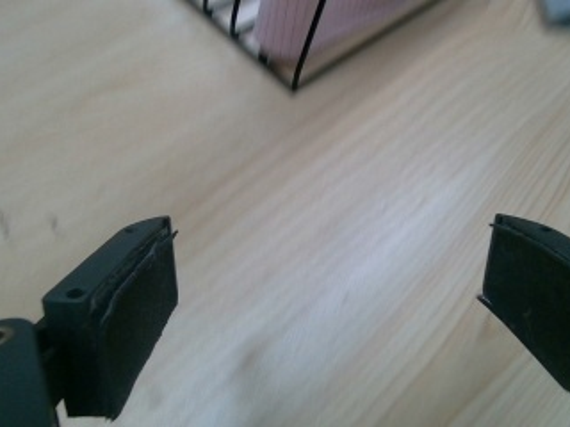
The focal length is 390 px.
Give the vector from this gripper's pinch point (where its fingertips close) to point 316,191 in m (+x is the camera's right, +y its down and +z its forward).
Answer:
(0.005, -0.019, 0.078)

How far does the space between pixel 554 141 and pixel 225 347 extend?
192 millimetres

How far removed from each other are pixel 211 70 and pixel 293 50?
0.053 meters

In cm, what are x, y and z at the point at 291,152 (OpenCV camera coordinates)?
(0.3, -3.2, 20.4)

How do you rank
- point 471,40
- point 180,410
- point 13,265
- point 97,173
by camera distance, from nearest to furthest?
point 180,410
point 13,265
point 97,173
point 471,40

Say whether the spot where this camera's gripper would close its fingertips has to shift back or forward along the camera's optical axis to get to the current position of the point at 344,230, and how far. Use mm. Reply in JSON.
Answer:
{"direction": "forward", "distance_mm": 67}

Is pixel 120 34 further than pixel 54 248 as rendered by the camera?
Yes

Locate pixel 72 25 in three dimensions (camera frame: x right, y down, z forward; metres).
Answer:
(-0.147, -0.130, 0.267)

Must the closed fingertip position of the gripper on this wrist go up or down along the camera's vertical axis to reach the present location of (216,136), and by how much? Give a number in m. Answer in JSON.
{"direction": "up", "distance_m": 0.050}

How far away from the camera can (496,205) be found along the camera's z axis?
182mm

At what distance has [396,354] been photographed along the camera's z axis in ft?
0.503

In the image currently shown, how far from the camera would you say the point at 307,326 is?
0.527ft

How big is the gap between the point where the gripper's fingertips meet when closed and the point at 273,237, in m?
0.070

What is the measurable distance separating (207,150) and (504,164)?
153mm

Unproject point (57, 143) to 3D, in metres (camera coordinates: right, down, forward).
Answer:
(-0.127, -0.039, 0.217)

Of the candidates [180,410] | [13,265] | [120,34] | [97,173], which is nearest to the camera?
[180,410]

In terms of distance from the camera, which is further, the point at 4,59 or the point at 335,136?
the point at 4,59

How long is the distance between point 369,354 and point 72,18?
11.44 inches

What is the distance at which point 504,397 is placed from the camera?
144 millimetres

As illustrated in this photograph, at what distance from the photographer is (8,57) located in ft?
0.835

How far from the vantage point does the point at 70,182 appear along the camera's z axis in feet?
0.668

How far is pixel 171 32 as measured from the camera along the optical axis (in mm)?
256

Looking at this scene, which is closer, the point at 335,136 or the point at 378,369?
the point at 378,369

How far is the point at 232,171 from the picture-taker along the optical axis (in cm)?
20.0

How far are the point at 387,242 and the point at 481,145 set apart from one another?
0.253 feet

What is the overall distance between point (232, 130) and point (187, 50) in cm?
7.5

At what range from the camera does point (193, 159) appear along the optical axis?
20.6 cm
